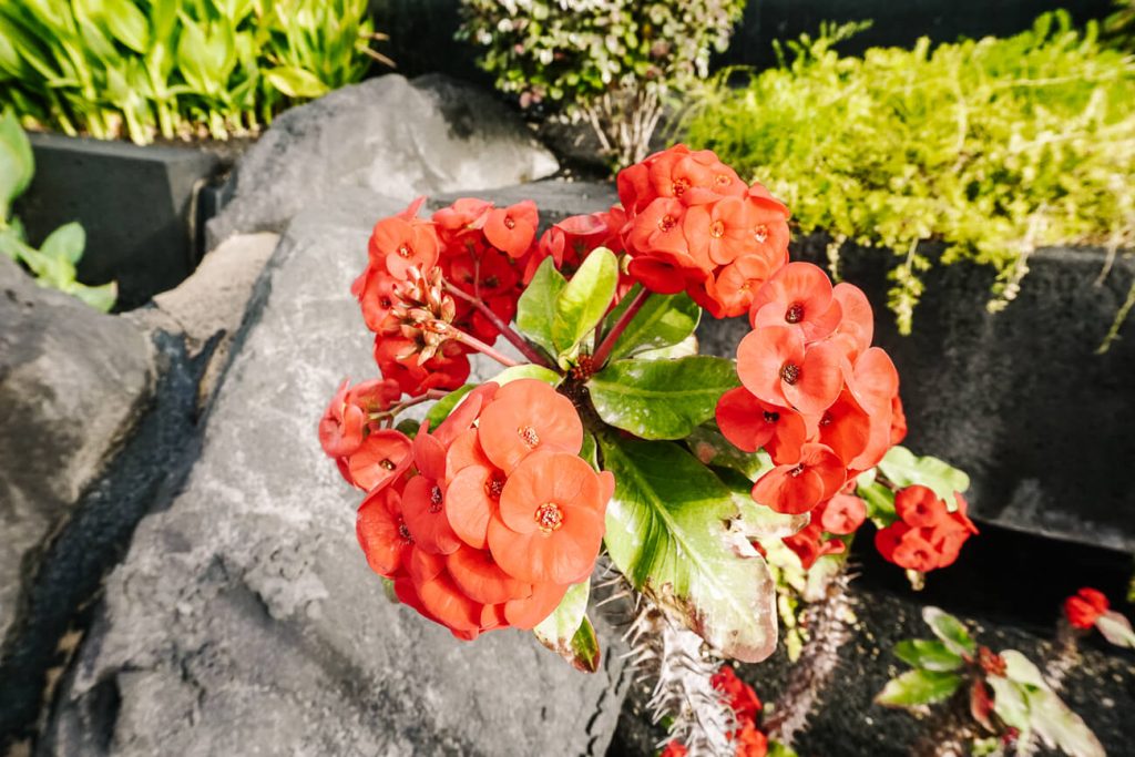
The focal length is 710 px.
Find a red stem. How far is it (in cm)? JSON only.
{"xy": [500, 326], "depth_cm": 27.7}
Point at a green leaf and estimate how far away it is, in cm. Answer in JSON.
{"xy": [688, 546], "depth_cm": 24.5}
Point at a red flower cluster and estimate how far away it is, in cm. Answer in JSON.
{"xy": [482, 509], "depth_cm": 19.2}
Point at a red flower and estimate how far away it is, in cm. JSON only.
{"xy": [550, 519], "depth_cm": 19.7}
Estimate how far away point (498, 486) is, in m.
0.196
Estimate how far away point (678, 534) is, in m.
0.247
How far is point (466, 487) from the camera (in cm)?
19.0
